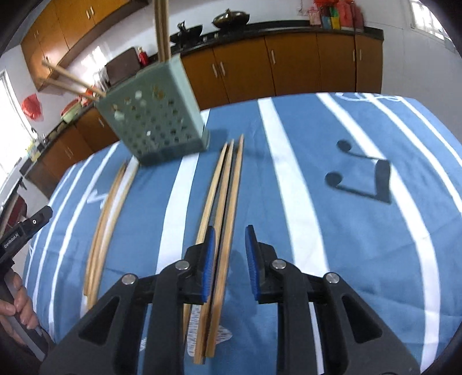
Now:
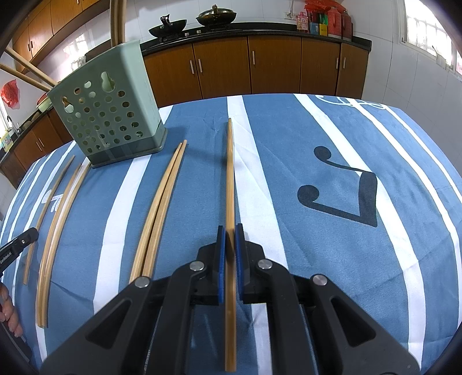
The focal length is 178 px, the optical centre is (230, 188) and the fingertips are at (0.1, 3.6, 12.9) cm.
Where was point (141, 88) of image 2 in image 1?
[188, 96]
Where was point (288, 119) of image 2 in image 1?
[314, 118]
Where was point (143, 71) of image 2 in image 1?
[186, 82]
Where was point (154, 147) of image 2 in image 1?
[200, 146]
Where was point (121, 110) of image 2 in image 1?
[171, 116]
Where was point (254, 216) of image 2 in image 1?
[292, 197]
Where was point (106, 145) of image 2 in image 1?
[156, 147]
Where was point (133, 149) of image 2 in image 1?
[182, 149]
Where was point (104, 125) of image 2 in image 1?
[155, 129]
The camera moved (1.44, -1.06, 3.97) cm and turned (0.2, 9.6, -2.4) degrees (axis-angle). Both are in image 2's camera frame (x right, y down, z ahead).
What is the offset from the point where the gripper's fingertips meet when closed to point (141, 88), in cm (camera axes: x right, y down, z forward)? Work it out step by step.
In image 1: (188, 96)
Lens distortion: too large to triangulate
Depth ~ 15.7 cm
Right of the camera ~ -9.8 cm
Down from the camera ~ -11.2 cm
From the fingertips = (right, down, depth) - fingertips = (-9.8, -11.2, 15.7) - (0.1, 3.6, 12.9) = (-9.9, -14.8, 2.8) cm
Between the fingers? no
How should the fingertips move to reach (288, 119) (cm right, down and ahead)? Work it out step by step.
In image 1: (314, 118)
Lens distortion: too large to triangulate
Depth ~ 23.4 cm
Right of the camera ~ 8.5 cm
Down from the camera ~ -9.9 cm
From the fingertips = (right, down, depth) - fingertips = (8.5, -9.9, 23.4) - (0.1, 3.6, 12.9) = (8.4, -13.5, 10.5) cm
Between the fingers? no
